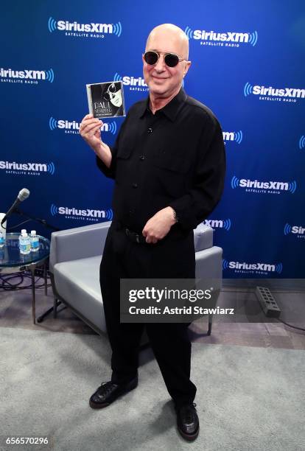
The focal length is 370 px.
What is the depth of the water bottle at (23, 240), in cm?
241.2
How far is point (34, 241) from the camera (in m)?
2.486
